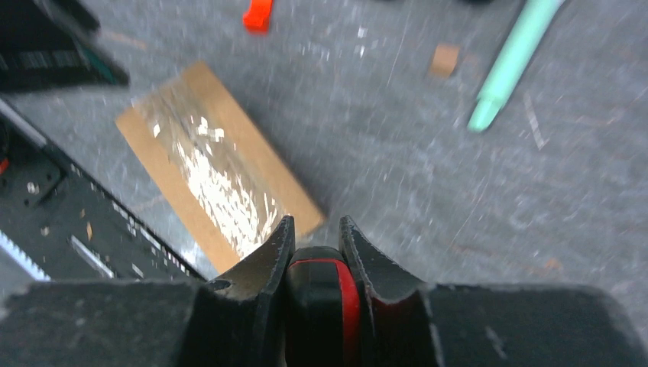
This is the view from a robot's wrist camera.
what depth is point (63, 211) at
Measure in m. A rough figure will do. Close to 0.40 meters.
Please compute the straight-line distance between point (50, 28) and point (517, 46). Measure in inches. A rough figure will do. That's roughly 17 inches.
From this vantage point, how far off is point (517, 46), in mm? It's about 367 millimeters away.
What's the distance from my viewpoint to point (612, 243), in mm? Maybe 370 millimeters.
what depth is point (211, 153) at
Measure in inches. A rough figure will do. Roughly 11 inches from the viewpoint.
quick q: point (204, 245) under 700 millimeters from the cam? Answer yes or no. Yes.
